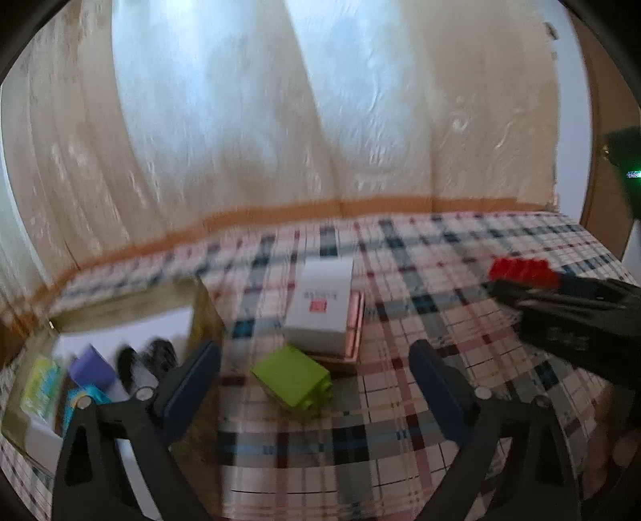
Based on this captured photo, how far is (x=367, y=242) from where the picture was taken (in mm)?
304

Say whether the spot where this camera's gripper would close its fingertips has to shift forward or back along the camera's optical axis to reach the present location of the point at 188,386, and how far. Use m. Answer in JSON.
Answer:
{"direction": "back", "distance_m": 0.055}

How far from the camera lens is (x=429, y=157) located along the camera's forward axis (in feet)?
0.978

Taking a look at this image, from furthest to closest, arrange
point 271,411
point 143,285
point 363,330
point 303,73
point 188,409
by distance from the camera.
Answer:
point 143,285
point 303,73
point 363,330
point 271,411
point 188,409

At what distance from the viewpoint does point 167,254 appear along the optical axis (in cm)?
35.7

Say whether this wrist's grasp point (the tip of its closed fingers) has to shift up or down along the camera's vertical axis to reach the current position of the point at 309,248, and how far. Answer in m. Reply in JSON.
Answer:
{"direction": "up", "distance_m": 0.068}

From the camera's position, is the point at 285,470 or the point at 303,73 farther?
the point at 303,73

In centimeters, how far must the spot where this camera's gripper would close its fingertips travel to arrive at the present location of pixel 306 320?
2.5

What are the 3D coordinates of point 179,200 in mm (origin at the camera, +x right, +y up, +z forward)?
(-207, 115, 327)

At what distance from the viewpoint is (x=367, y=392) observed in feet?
0.495

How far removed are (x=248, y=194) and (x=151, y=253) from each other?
8.34 inches

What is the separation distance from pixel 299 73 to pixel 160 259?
0.347 m

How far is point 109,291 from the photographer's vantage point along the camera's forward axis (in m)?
0.302

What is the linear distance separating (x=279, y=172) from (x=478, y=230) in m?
0.302

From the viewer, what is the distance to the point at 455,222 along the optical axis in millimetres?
323

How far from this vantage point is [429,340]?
0.577 feet

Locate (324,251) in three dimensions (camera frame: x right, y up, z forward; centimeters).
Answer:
(1.4, 2.8, 30.2)

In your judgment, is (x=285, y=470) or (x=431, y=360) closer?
(x=431, y=360)

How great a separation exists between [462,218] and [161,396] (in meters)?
0.412

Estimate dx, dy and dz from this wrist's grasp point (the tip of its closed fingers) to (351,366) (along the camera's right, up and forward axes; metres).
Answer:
(0.026, -0.028, 0.028)

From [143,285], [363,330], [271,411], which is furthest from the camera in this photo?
[143,285]

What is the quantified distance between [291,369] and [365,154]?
0.932 ft

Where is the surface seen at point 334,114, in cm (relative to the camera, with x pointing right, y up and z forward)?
(2.7, 20.6, 26.6)

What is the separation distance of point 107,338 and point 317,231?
1.031ft

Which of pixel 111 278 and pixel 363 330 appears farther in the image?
pixel 111 278

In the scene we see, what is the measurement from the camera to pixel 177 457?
78 mm

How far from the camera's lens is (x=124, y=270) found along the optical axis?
1.133ft
